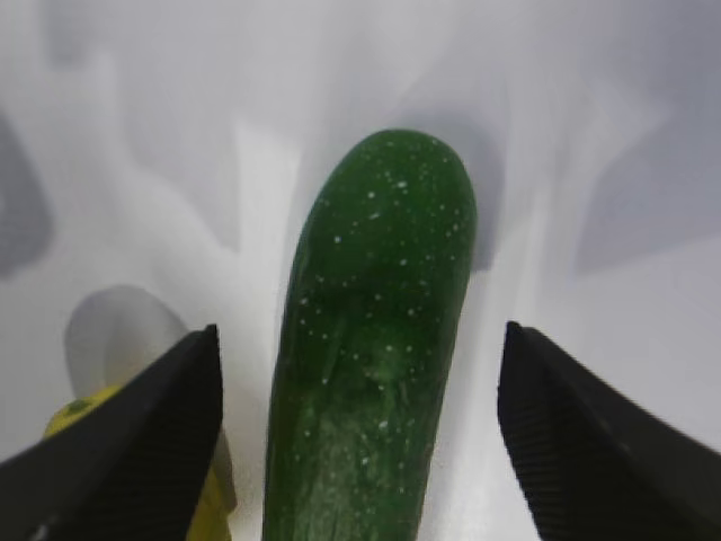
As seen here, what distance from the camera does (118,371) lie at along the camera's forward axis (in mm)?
171

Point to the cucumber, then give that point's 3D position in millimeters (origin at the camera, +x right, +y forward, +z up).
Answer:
[377,373], at (3, 117, -26)

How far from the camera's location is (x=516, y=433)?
4.38 inches

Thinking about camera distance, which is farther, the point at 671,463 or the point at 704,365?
the point at 704,365

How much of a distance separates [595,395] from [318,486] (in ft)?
0.209

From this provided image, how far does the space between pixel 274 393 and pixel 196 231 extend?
0.055 metres

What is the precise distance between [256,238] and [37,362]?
0.084 metres

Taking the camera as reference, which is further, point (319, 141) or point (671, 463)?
point (319, 141)

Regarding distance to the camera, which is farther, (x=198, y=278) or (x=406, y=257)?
(x=198, y=278)

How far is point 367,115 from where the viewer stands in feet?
0.483

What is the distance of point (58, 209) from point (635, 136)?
0.162 metres

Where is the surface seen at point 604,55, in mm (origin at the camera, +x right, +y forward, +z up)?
(60, 138, 48)

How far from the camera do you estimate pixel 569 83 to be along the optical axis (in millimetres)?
141

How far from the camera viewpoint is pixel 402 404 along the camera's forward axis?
0.119m

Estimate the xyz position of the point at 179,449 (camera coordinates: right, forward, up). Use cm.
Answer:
(-3.2, 9.7, -3.5)

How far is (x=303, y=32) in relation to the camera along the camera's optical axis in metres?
0.145

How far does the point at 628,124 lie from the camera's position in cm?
14.1

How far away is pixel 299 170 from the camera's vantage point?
15.2 cm
